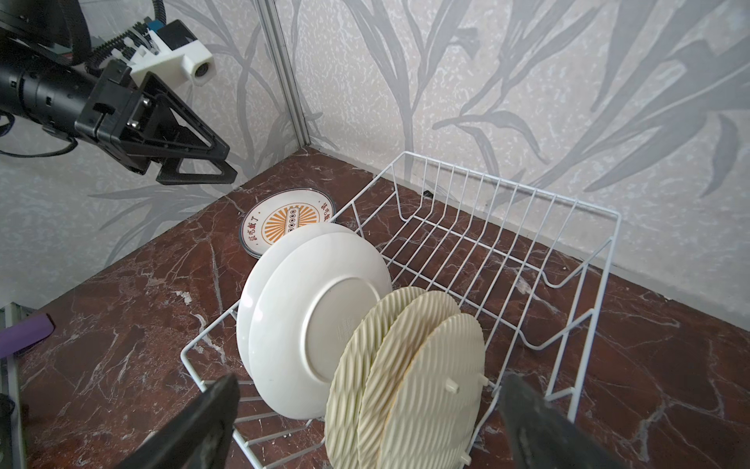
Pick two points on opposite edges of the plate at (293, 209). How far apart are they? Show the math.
Physical size ≈ 19.7 cm
Edge pixels: (240, 239), (324, 194)
Size in the image = √((324 - 240)² + (239 - 194)²) = 95 px
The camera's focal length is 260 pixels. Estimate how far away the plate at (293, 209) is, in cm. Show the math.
Distance = focal length × physical size / size in the image = 260 × 19.7 / 95 = 53.9 cm
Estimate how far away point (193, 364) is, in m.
0.40
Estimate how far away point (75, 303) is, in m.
0.50
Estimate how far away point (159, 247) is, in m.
0.58
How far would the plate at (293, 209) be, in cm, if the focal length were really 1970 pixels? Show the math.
Distance = focal length × physical size / size in the image = 1970 × 19.7 / 95 = 408.5 cm
